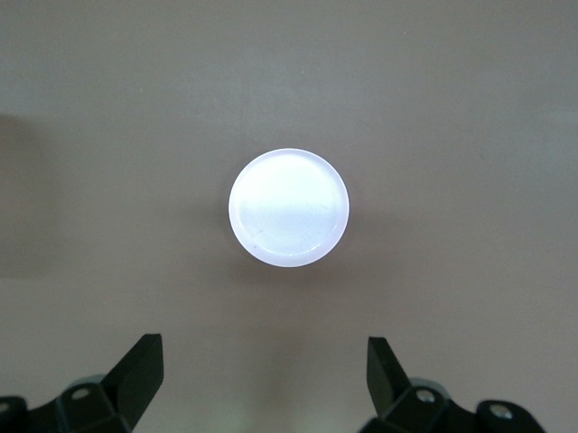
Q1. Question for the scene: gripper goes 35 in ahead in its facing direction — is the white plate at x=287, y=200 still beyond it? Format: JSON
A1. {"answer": false}

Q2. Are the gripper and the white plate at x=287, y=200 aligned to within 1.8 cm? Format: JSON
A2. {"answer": false}

